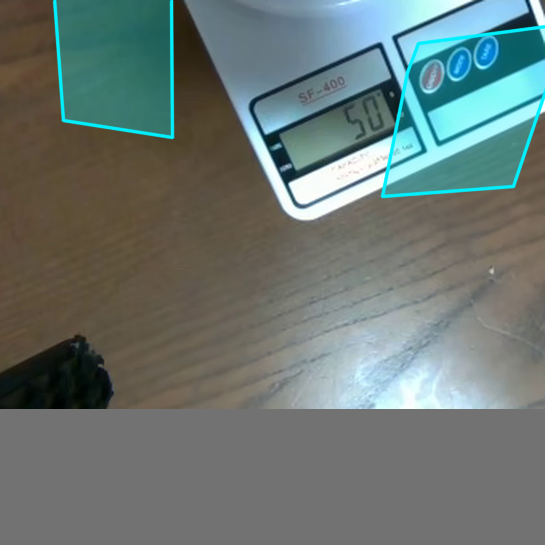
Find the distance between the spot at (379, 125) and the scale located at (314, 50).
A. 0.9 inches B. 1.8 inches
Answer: B
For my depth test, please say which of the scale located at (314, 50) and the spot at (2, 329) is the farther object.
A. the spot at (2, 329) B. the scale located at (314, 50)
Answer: A
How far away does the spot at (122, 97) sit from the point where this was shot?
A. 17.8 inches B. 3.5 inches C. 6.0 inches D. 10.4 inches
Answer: D
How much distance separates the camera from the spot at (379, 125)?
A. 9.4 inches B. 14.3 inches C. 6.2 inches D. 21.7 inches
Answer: A
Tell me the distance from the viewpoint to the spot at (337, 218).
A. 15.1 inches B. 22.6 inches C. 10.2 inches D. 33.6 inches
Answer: C
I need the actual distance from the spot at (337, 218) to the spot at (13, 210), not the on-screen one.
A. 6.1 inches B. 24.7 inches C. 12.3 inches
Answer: A
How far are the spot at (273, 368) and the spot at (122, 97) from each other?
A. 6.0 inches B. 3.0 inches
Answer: A
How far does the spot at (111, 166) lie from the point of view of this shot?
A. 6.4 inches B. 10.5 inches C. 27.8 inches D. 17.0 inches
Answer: B
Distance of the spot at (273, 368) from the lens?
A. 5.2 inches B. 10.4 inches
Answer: B
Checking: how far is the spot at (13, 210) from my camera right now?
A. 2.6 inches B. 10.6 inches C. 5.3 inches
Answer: B
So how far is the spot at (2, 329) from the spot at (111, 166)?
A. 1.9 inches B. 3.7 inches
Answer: B
